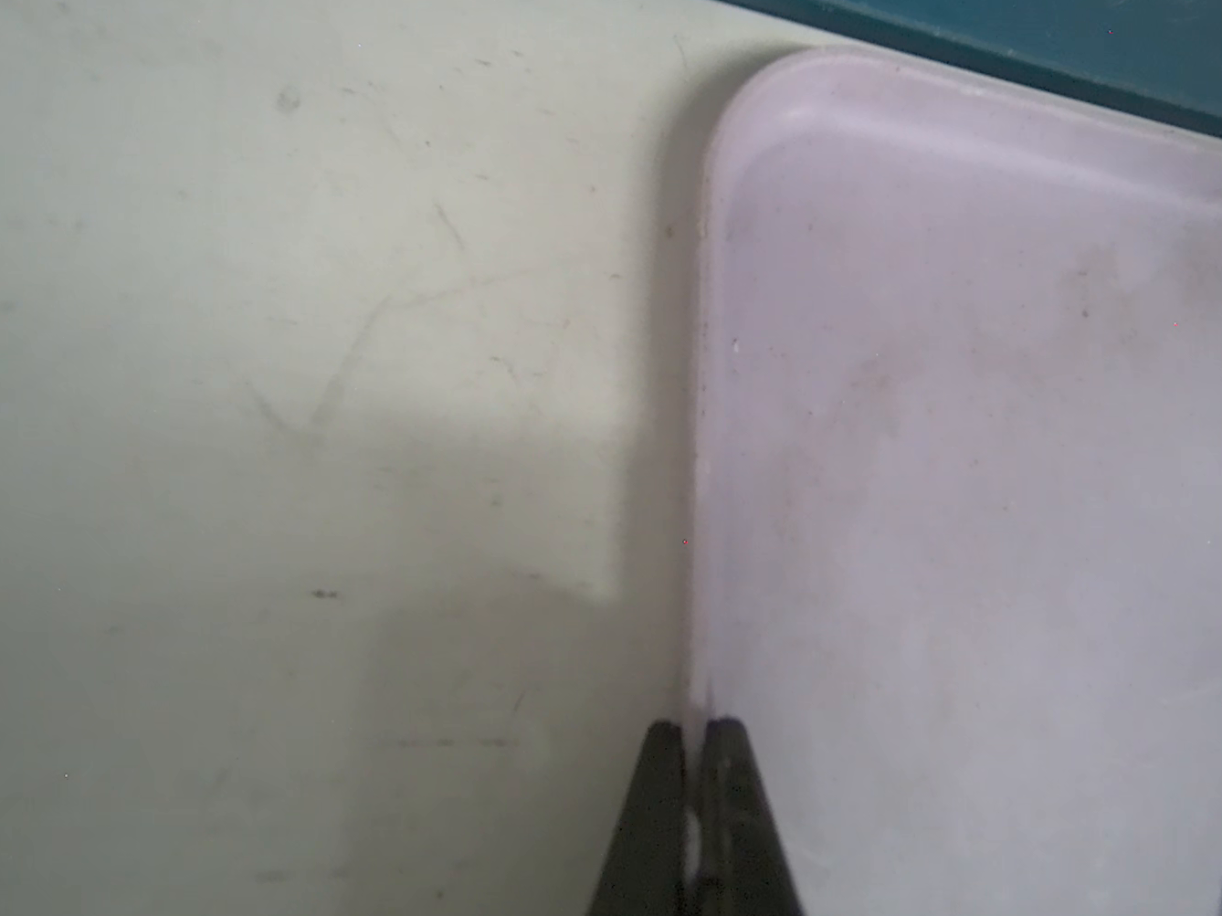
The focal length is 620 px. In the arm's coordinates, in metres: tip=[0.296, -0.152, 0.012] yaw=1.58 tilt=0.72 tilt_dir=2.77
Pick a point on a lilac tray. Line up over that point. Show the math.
Lilac tray: pixel (1053, 432)
Where the gripper would land: (680, 741)
Offset right in the image ≈ 0.076 m
Offset up in the image ≈ 0.048 m
Image right, in the arm's axes = (cos(yaw), sin(yaw)) = (cos(1.58), sin(1.58)) = (-0.009, 1.000)
Image up, in the arm's axes = (-sin(yaw), cos(yaw)) = (-1.000, -0.009)
Move = offset right * image right + offset up * image up = 0.076 * (-0.009, 1.000) + 0.048 * (-1.000, -0.009) = (-0.049, 0.076) m
New position = tip + move = (0.296, -0.152) + (-0.049, 0.076) = (0.247, -0.076) m
Distance to move = sqrt((-0.049)^2 + 0.076^2) = 0.090 m
Lined up to begin with (within 0.02 m)? 0.090 >= 0.02, so no
